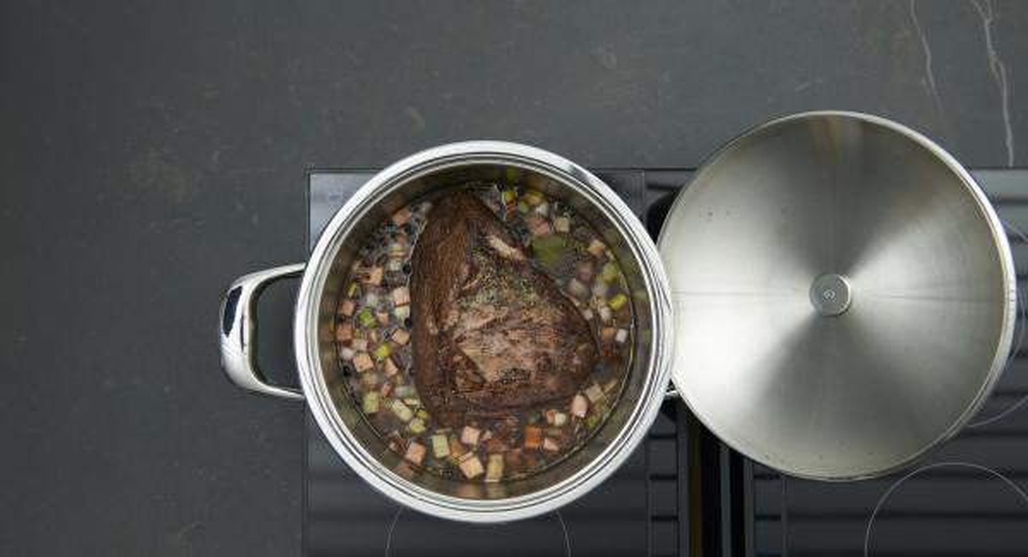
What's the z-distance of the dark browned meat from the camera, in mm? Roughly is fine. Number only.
666
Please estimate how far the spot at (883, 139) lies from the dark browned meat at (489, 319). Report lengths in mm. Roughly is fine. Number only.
293
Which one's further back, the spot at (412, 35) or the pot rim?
spot at (412, 35)
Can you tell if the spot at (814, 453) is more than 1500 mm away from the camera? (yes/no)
No
